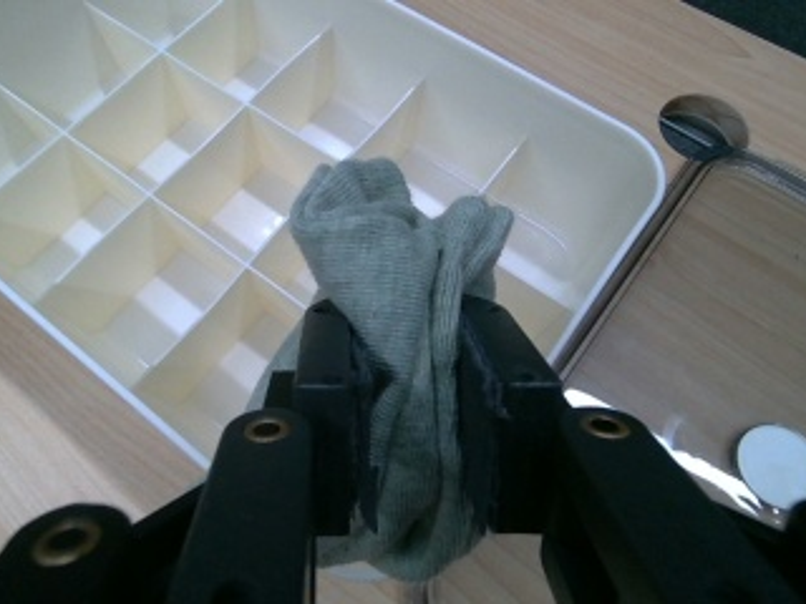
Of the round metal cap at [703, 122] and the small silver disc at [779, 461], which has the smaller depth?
small silver disc
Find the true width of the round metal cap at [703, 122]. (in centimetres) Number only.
4.8
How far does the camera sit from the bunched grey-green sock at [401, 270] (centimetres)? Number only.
8.6
